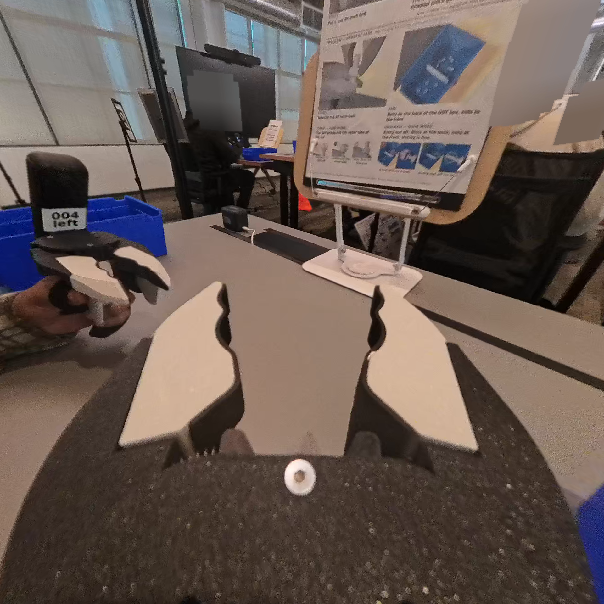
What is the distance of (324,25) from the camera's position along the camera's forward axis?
0.406 m

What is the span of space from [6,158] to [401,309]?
17.754 ft

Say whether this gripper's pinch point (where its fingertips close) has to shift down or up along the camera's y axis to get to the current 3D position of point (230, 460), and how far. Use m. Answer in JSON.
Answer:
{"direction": "down", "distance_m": 0.041}

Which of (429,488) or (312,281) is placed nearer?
(429,488)

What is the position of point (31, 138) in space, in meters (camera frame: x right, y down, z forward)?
(-3.720, -2.252, 3.486)

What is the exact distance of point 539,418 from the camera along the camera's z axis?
0.274 metres

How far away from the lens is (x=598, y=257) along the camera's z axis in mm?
1317

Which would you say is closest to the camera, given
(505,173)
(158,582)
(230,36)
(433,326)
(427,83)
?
(158,582)

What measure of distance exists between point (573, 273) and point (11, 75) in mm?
6673

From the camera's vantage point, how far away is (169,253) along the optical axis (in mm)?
609

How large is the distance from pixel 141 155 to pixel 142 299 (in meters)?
5.350

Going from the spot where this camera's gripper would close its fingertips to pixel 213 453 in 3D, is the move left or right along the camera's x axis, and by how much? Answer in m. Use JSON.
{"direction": "left", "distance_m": 0.025}

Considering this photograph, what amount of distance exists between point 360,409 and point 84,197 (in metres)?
0.363

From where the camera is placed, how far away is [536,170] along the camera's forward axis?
2.534ft

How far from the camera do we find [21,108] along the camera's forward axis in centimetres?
332.3

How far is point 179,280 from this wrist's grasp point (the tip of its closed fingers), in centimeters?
43.5

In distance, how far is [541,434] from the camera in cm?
25.9

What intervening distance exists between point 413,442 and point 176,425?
57 mm

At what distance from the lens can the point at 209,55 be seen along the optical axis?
3417 mm

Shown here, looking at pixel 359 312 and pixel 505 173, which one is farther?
pixel 505 173

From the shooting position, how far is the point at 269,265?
570 mm

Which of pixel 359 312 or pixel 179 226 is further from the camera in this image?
pixel 179 226

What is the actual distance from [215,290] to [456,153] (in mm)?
399

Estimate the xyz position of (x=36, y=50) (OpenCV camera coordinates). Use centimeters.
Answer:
(-340.4, -322.3, 325.1)

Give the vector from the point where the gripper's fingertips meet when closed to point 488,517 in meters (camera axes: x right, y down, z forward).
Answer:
(0.034, 0.048, -0.098)

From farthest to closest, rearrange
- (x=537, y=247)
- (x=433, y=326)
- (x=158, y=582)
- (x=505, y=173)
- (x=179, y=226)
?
(x=537, y=247) > (x=505, y=173) > (x=179, y=226) > (x=433, y=326) > (x=158, y=582)

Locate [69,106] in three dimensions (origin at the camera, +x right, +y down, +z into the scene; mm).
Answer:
(-3342, -2809, 3635)
